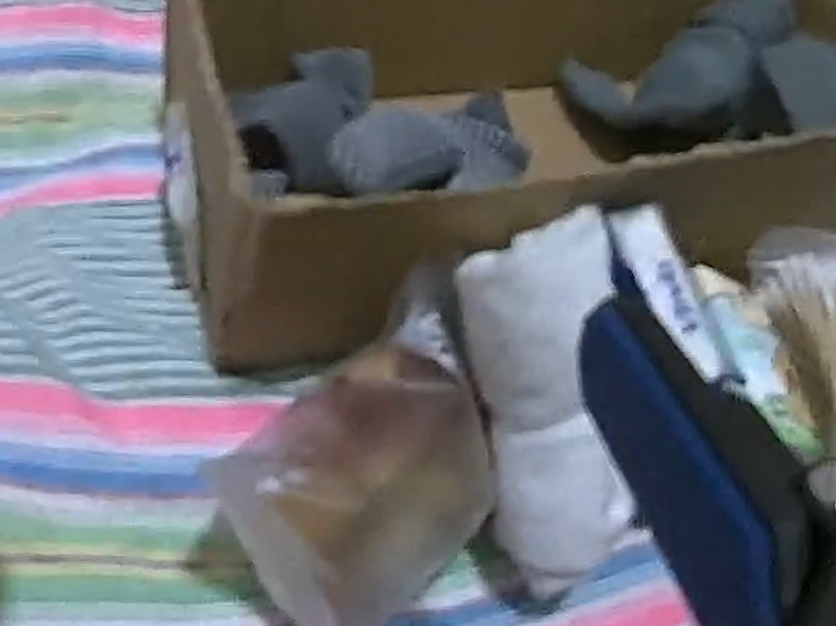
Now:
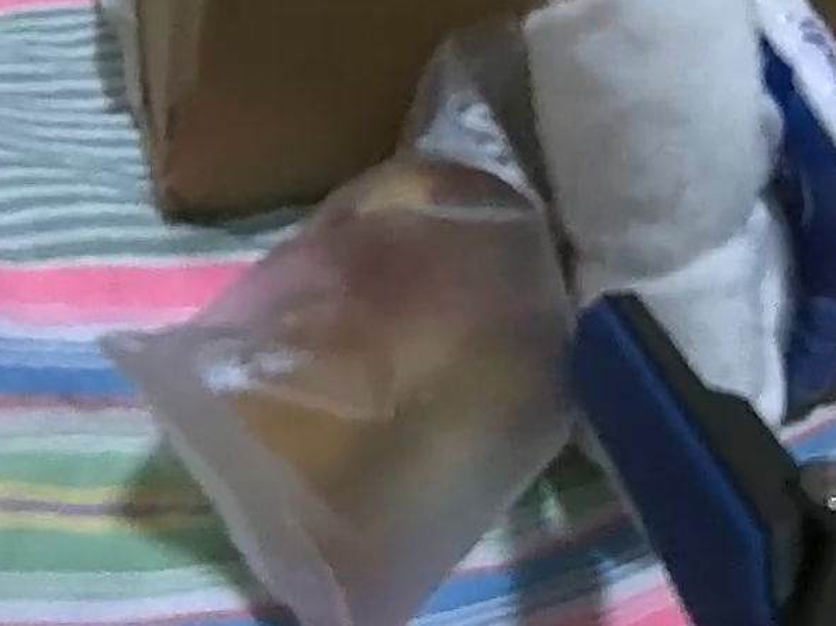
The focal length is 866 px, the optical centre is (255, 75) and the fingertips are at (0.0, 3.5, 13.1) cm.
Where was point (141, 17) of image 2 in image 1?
[204, 240]
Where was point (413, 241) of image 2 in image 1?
[385, 401]
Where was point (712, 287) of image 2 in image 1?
[574, 438]
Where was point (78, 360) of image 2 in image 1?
[160, 468]
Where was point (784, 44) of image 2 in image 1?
[643, 280]
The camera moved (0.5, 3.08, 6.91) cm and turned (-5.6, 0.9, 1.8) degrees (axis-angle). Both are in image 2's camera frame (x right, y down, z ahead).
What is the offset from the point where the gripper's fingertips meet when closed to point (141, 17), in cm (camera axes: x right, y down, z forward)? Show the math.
Same point in image 1: (204, 240)
Lens distortion: small
Without the rotation = (204, 240) rotated by (5.6, -0.9, -1.8) degrees = (195, 155)
Shift in y = 155 - 17 = 138 px
Pixels from centre = 155 - 75 = 80 px
Depth = (focal length * move down - pixels from centre * move ahead) / shift = (866 * 3.08 - 80 * 6.91) / 138 = (2667.28 - 552.8) / 138 = 2114.48 / 138 = 15.3 cm
Right of the camera = (x - centre x) * depth / focal length = (141 - 255) * 15.3 / 866 = -2.0 cm
Down from the camera = (y - centre y) * depth / focal length = (17 - 75) * 15.3 / 866 = -1.0 cm
Offset = (right, down, depth) - fingertips = (-2.0, -1.0, 15.3) - (0.0, 3.5, 13.1) = (-2.0, -4.5, 2.2) cm
Between the fingers? no
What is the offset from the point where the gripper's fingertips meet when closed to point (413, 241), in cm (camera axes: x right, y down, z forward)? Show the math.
Same point in image 1: (385, 401)
Lens distortion: too large to triangulate
Depth ≈ 11.4 cm
Right of the camera = (x - centre x) * depth / focal length = (413 - 255) * 11.4 / 866 = 2.1 cm
Down from the camera = (y - centre y) * depth / focal length = (241 - 75) * 11.4 / 866 = 2.2 cm
Offset = (right, down, depth) - fingertips = (2.1, 2.2, 11.4) - (0.0, 3.5, 13.1) = (2.1, -1.3, -1.7) cm
Between the fingers? maybe
